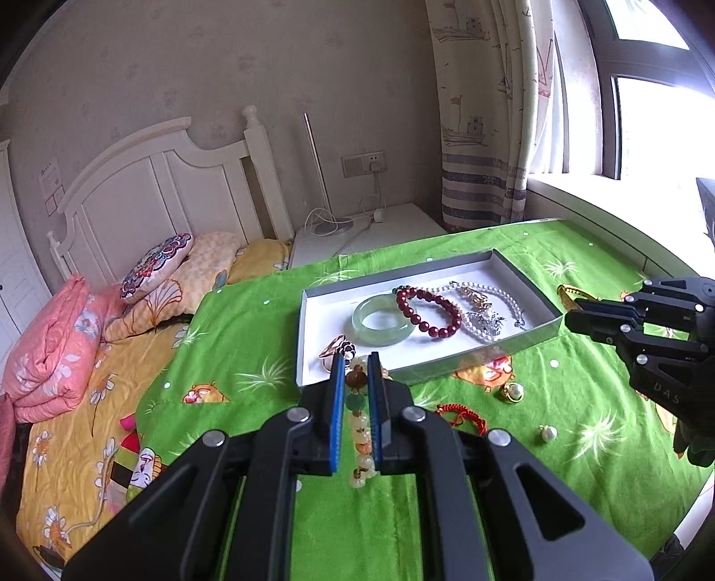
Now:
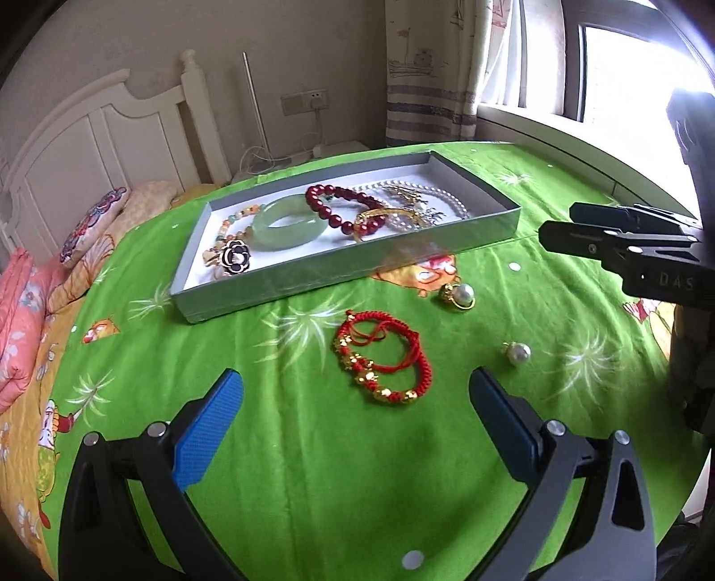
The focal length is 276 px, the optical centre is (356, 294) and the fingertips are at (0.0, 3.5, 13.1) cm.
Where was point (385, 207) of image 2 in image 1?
[459, 311]
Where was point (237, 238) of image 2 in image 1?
[346, 339]
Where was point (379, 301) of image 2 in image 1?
[458, 395]
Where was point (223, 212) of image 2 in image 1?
[317, 300]
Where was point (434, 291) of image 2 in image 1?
[496, 387]
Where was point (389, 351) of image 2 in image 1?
[465, 433]
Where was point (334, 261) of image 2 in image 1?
[429, 367]
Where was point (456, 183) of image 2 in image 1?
[513, 284]
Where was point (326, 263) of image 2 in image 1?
[423, 369]
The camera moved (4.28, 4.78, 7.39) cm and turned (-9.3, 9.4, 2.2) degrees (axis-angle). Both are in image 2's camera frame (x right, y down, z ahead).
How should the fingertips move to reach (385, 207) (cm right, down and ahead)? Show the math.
In image 1: (459, 311)
Lens distortion: too large to triangulate
Estimated depth ~ 25.6 cm
Right of the camera ~ 2.8 cm
Down from the camera ~ -8.4 cm
Offset = (right, down, depth) - fingertips = (2.8, -8.4, 25.6) - (0.0, 3.5, 13.1) = (2.8, -11.9, 12.5) cm
Would the fingertips close on that exact spot? no
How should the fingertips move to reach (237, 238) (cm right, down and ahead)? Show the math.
In image 1: (346, 339)
Lens distortion: too large to triangulate
Estimated depth ~ 25.2 cm
Right of the camera ~ -11.8 cm
Down from the camera ~ -5.5 cm
Offset = (right, down, depth) - fingertips = (-11.8, -5.5, 25.2) - (0.0, 3.5, 13.1) = (-11.8, -9.0, 12.1) cm
Would the fingertips close on that exact spot? no
